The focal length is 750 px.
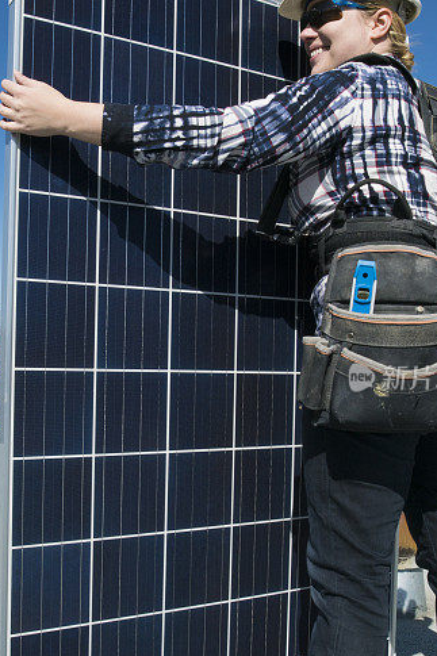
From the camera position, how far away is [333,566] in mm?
1614

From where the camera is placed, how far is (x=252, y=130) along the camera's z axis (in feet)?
5.29

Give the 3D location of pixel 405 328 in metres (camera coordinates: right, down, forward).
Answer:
(0.37, 0.00, 1.51)

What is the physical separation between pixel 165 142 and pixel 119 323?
1.50ft

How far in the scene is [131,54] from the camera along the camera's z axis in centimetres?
190

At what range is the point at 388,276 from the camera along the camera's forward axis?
1.54 metres

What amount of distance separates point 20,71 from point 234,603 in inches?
56.3

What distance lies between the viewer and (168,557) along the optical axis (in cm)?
187

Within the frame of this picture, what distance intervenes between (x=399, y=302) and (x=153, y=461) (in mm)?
740

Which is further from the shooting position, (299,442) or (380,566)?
(299,442)

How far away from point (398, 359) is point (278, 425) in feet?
2.17

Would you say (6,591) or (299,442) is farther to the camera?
(299,442)

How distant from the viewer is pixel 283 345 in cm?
212

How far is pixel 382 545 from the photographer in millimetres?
1614

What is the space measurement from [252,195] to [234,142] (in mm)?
466

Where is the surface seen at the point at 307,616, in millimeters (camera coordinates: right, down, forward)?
(260, 837, 2123)

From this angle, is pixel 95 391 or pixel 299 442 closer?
pixel 95 391

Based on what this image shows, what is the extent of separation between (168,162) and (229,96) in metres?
0.50

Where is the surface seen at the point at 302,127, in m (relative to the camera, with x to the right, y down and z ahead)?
(0.18, -0.42, 1.62)

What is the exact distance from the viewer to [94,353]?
70.4 inches

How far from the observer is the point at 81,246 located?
1.78 m
